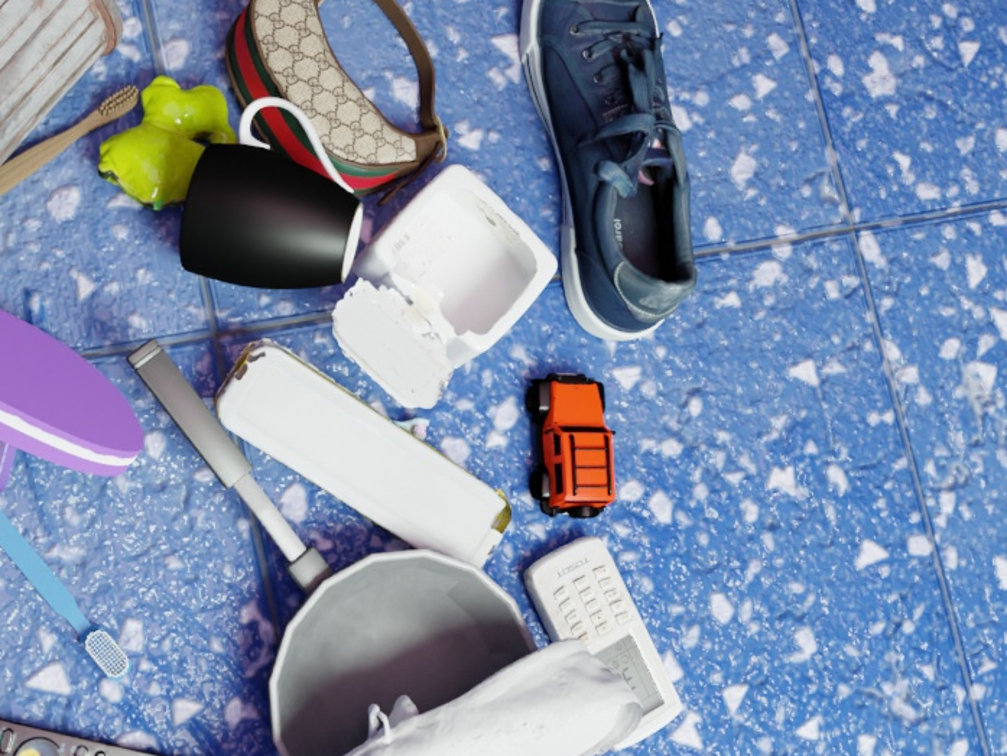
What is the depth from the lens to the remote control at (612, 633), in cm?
89.0
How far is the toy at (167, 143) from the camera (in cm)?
85.9
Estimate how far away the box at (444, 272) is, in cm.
86.7
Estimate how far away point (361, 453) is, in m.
0.836
